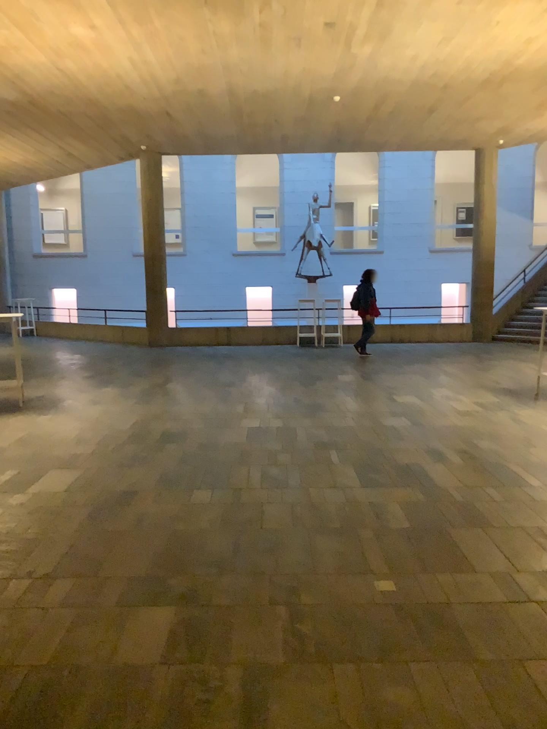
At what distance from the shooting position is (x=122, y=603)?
9.52 feet

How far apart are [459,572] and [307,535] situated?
2.98 feet

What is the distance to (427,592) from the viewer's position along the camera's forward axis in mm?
2986

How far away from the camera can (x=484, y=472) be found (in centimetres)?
482

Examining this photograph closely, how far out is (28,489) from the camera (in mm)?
4543

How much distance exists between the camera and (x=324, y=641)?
2.59 metres

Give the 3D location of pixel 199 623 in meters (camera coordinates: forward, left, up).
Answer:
(2.72, 0.33, -1.21)

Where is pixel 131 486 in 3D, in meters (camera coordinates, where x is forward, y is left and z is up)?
(4.56, 1.07, -0.99)

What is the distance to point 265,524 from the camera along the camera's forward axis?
12.7 feet

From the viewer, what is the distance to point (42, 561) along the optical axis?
11.1 ft

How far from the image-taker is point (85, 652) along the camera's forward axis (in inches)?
99.4

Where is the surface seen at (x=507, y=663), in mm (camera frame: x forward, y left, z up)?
(2434, -946, -1238)

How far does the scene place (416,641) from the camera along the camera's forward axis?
259cm

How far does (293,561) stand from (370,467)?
5.90 feet

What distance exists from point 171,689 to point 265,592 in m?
0.79
